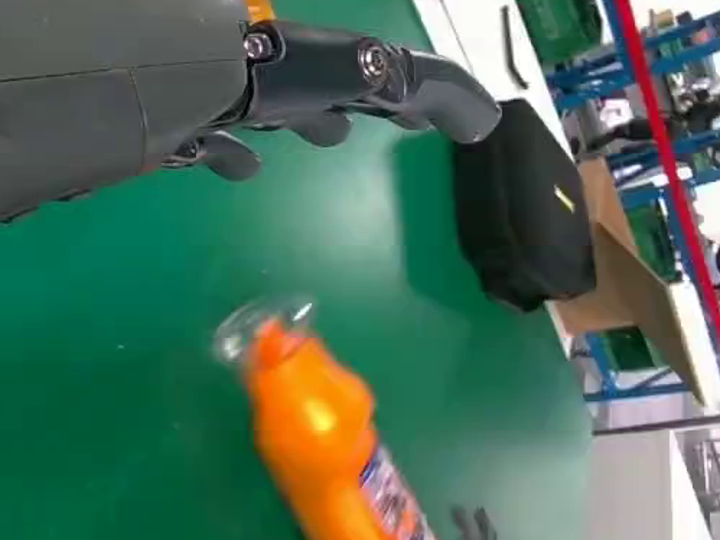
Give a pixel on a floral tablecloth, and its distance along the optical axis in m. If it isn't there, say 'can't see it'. can't see it
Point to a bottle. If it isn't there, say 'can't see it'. column 335, row 467
